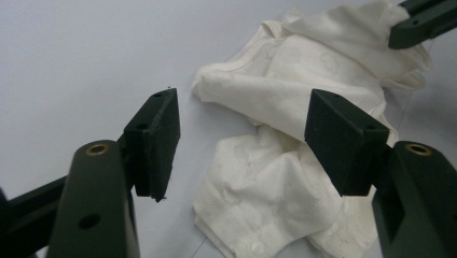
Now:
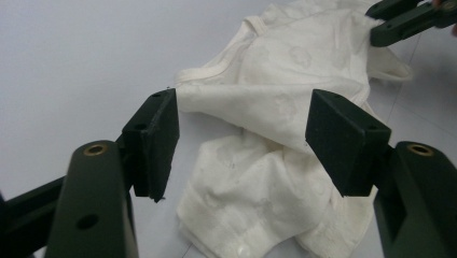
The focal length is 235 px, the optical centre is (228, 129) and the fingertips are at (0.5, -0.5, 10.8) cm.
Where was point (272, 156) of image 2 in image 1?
[288, 156]
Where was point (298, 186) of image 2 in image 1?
[314, 186]
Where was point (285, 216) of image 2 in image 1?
[299, 215]
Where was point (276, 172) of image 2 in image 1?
[293, 171]
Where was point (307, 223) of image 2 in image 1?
[322, 222]
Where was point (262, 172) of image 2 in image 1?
[278, 171]
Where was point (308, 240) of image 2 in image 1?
[322, 240]
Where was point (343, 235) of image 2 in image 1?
[355, 237]
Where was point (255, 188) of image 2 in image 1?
[272, 186]
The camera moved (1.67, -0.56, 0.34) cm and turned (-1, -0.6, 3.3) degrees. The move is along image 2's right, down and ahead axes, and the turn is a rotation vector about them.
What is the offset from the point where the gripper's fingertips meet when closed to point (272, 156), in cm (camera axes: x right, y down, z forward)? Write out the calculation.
In image 1: (288, 156)
Lens distortion: small
With the camera's turn undone = (288, 156) rotated by (1, 0.6, -3.3) degrees = (292, 148)
Disparity in x = 292 - 272 = 20 px
Pixels from centre = 292 - 228 = 64 px
Depth = (focal length * move right - pixels from centre * move ahead) / disparity = (235 * 1.67 - 64 * 0.34) / 20 = (392.45 - 21.76) / 20 = 370.69 / 20 = 18.5 cm
Right of the camera = (x - centre x) * depth / focal length = (272 - 228) * 18.5 / 235 = 3.5 cm
Down from the camera = (y - centre y) * depth / focal length = (156 - 129) * 18.5 / 235 = 2.1 cm
Offset = (right, down, depth) - fingertips = (3.5, 2.1, 18.5) - (0.5, -0.5, 10.8) = (3.0, 2.6, 7.7) cm
If I closed now, would that point be between the fingertips? no
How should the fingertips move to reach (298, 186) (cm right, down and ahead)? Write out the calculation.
In image 1: (314, 186)
Lens distortion: small, but there's too little parallax to triangulate reliably
Depth by eye: about 15.9 cm
Right of the camera = (x - centre x) * depth / focal length = (298 - 228) * 15.9 / 235 = 4.7 cm
Down from the camera = (y - centre y) * depth / focal length = (186 - 129) * 15.9 / 235 = 3.9 cm
Offset = (right, down, depth) - fingertips = (4.7, 3.9, 15.9) - (0.5, -0.5, 10.8) = (4.2, 4.4, 5.1) cm
If I closed now, would that point be between the fingertips? no
